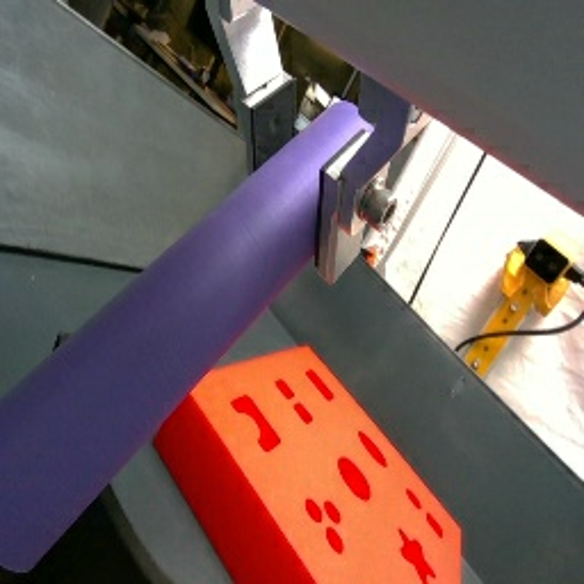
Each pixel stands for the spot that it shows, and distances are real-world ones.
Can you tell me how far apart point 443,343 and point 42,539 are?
50.6cm

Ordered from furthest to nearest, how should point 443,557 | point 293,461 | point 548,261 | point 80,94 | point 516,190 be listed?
point 516,190
point 548,261
point 80,94
point 443,557
point 293,461

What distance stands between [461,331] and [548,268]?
141 mm

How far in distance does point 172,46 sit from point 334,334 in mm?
3543

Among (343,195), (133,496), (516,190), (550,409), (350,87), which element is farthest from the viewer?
(350,87)

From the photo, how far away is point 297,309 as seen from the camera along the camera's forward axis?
598 millimetres

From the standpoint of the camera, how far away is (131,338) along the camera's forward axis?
3.85 inches

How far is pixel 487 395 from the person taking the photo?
1.555 feet

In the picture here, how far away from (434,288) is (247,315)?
0.552m

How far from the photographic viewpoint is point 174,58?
2855 mm

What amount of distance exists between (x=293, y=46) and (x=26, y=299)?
561.9 cm

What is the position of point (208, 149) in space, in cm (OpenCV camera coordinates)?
(-12.1, -16.8, 55.9)

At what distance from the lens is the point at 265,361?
0.359m

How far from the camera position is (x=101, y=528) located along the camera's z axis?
15.6cm

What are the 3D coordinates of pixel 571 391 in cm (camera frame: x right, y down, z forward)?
(41.7, 10.9, 51.4)

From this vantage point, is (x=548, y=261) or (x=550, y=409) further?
(x=550, y=409)

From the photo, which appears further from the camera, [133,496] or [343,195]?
[133,496]

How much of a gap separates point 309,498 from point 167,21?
12.283ft

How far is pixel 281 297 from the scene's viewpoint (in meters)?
0.612

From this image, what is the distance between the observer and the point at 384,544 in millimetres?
279

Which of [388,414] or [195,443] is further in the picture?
[388,414]

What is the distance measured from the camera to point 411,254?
615 mm

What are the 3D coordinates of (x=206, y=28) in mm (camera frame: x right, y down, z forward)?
(-718, -1798, 3212)
